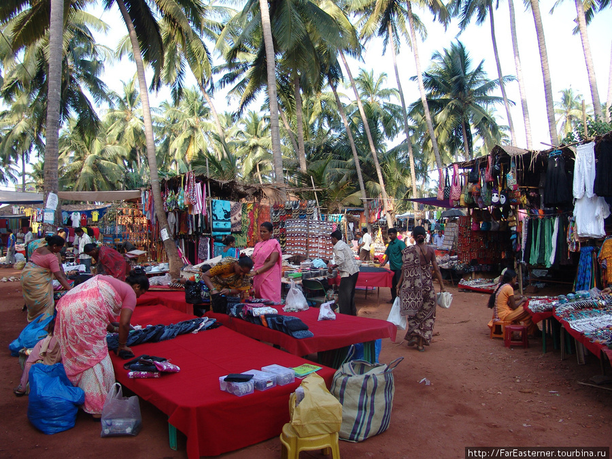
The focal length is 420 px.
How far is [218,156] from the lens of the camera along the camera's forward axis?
107 feet

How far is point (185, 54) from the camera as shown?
49.9ft

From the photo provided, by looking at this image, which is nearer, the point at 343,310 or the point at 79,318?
the point at 79,318

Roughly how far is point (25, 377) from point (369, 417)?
369cm

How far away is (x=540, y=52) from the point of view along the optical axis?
13.6 m

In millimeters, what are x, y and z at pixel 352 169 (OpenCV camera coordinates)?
(3220, -4136, 29031)

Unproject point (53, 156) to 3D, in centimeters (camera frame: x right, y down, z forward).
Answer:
(-528, -152, 878)

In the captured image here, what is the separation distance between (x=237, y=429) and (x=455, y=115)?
27.4 meters

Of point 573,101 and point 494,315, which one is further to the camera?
point 573,101

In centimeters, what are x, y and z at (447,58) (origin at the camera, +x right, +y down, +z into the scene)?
(912, -1098, 2702)

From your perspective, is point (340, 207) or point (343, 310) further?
point (340, 207)

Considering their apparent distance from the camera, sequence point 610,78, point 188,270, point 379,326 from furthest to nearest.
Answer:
point 610,78, point 188,270, point 379,326

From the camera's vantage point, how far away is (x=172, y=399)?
10.3 ft

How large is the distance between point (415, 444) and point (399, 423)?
405mm

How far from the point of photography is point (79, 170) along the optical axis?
30.8 m

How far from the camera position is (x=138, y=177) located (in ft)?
111

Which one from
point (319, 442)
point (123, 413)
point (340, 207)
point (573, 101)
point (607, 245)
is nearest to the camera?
point (319, 442)

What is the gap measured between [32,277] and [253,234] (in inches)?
233

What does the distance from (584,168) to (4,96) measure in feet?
88.5

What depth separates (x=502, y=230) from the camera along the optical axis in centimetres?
1223

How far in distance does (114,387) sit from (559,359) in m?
5.50

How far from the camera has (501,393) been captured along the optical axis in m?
4.69

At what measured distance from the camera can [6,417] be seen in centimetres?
400
